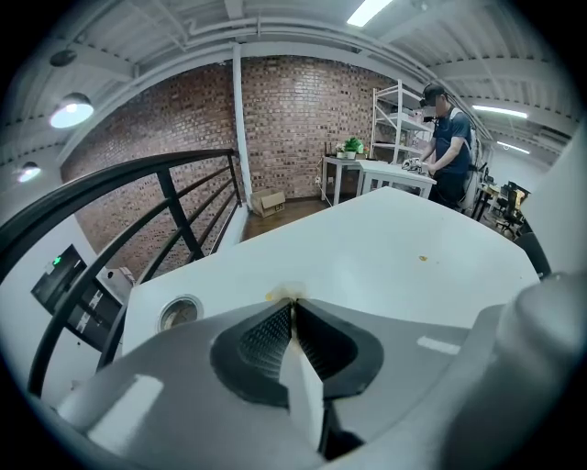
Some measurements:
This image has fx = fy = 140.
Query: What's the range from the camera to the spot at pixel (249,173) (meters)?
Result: 2.07 metres
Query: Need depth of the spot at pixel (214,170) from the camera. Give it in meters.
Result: 2.01 metres
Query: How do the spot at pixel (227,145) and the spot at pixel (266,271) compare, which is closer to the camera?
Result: The spot at pixel (266,271)
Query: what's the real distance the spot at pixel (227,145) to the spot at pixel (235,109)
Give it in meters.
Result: 0.55 metres
